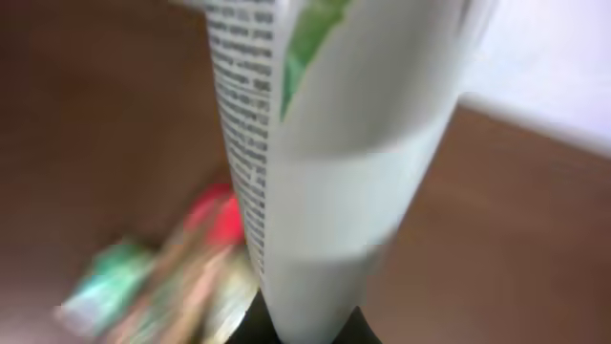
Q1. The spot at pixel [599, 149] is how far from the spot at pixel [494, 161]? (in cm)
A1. roughly 14.1 centimeters

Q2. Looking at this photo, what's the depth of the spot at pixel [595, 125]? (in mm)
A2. Close to 382 millimeters.

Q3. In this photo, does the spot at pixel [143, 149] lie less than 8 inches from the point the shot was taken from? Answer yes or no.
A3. no

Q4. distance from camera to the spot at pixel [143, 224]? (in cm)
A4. Its depth is about 38.1 centimeters.

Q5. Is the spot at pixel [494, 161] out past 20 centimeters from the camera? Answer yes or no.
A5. yes

